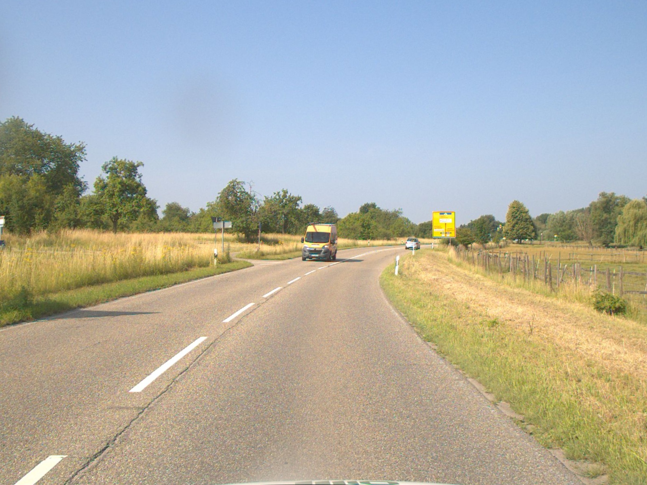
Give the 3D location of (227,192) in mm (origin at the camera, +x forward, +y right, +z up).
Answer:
(78553, -11581, 5694)

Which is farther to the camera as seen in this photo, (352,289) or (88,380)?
(352,289)

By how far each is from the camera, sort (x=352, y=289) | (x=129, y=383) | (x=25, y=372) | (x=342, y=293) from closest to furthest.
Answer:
(x=129, y=383) → (x=25, y=372) → (x=342, y=293) → (x=352, y=289)

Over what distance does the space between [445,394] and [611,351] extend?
452cm

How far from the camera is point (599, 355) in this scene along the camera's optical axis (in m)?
9.73

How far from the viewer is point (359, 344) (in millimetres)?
10003

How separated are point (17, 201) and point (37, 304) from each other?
45074 millimetres

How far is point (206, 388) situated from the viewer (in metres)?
6.81

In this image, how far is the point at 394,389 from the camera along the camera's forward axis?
22.6 ft

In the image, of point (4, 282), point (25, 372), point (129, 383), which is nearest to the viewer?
point (129, 383)

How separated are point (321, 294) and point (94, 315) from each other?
801 cm

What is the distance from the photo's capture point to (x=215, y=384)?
22.8ft

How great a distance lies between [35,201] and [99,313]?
4721 centimetres

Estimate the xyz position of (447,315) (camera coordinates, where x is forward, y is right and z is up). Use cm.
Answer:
(1361, 256, -144)

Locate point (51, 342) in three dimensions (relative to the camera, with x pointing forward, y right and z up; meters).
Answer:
(9.60, -4.02, -1.42)

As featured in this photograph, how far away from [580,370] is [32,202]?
5404 centimetres

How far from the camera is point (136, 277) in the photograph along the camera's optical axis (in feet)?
76.9

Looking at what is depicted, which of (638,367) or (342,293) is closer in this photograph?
(638,367)

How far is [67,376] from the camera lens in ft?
23.9

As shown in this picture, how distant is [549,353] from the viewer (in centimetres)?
900

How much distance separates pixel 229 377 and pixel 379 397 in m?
1.86

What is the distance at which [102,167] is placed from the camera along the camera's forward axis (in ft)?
213

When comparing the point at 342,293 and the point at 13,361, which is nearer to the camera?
the point at 13,361
